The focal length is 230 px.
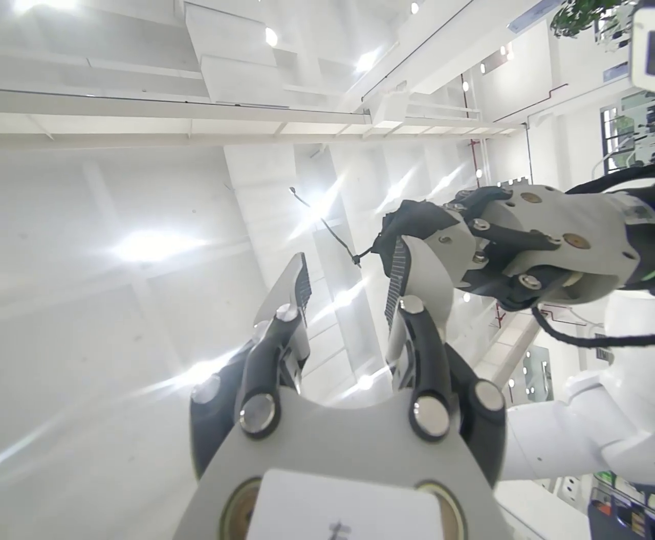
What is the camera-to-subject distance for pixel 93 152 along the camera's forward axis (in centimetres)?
343.8

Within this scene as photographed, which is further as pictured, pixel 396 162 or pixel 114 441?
pixel 396 162

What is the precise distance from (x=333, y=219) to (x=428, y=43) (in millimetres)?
3910

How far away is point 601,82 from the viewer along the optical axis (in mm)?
4943

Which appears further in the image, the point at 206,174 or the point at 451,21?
the point at 206,174

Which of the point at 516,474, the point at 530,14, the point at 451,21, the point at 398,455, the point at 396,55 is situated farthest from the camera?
the point at 396,55

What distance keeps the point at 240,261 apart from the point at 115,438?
355.0 centimetres

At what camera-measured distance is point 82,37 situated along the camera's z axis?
331.6 cm

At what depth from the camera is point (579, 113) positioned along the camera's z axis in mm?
5384

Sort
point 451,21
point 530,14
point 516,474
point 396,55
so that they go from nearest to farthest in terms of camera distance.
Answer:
point 516,474
point 530,14
point 451,21
point 396,55

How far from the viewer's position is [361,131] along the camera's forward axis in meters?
5.814

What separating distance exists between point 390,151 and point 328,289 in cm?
408.4

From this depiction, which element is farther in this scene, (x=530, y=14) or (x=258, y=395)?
(x=530, y=14)

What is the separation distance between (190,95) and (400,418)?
5684 mm

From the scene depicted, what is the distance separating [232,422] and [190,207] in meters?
5.437

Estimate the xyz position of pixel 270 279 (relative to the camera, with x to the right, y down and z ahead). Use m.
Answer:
(-1.899, 0.659, 5.636)

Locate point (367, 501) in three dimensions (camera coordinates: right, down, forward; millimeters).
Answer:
(4, 51, 46)

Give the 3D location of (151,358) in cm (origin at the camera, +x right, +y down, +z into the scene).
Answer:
(-354.0, 191.3, 411.8)

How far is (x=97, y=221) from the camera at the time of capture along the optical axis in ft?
11.522

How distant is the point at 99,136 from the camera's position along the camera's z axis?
3.311 m

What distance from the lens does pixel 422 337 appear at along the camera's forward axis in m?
0.075

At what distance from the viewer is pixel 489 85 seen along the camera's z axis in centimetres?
625.0

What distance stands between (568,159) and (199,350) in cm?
953.5
